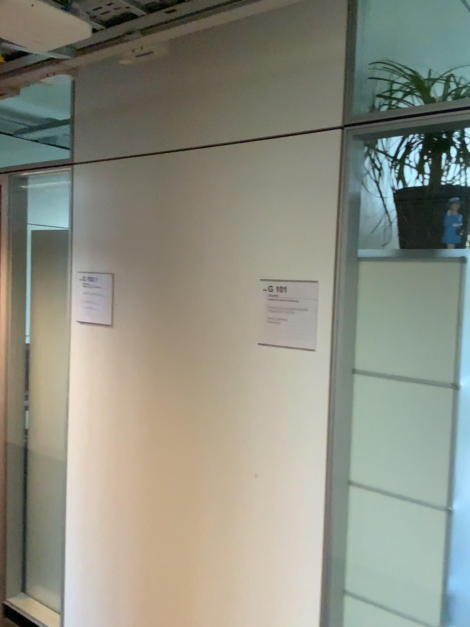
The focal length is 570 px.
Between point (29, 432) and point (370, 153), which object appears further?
point (29, 432)

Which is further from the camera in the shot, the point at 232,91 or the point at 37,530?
the point at 37,530

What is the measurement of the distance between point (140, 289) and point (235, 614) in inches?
46.8

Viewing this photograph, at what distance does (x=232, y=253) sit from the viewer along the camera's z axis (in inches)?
75.5

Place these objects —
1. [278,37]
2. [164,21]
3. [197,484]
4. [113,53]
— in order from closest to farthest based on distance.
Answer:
[164,21]
[113,53]
[278,37]
[197,484]

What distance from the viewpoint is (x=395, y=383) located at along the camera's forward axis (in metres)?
1.72

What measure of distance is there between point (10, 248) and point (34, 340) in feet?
1.50

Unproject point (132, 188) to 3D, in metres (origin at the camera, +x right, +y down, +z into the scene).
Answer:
(-0.39, -0.48, 2.20)

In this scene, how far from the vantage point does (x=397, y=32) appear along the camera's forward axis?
2.09 meters

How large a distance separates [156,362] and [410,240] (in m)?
1.01

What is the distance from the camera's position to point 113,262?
228cm

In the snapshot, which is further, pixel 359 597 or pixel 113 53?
pixel 359 597

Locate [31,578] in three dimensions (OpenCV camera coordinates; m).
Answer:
(-1.00, 1.31, 2.88)

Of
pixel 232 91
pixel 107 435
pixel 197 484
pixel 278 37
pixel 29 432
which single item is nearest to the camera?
pixel 278 37

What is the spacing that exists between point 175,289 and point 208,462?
0.62 meters

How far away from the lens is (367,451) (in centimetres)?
178

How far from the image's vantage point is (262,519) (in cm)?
188

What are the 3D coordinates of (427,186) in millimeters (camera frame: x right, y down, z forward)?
(614, -405, 1821)

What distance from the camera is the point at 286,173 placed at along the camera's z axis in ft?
5.84

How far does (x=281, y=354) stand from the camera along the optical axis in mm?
1818

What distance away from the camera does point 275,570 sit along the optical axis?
6.11 feet

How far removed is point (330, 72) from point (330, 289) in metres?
0.64

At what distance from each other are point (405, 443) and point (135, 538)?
115 centimetres
